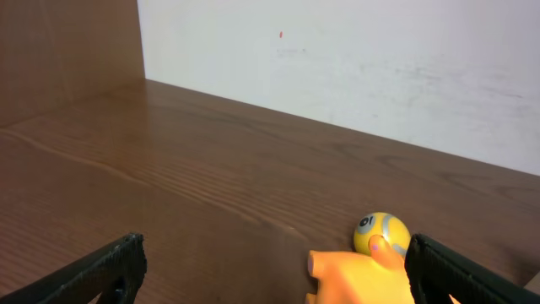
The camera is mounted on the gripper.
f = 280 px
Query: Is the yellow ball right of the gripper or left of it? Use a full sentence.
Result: Compared with the jaws, the yellow ball is off to the right.
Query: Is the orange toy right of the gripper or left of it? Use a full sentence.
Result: Compared with the jaws, the orange toy is off to the right.
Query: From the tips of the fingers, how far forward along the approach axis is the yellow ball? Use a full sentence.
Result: For the fingertips to be even with the yellow ball, the arm must advance 15.0 cm.
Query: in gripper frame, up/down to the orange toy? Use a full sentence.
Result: In the tool frame, the orange toy's up/down displacement from the approach line is 11.0 cm down.
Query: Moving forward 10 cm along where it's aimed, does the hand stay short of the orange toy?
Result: No
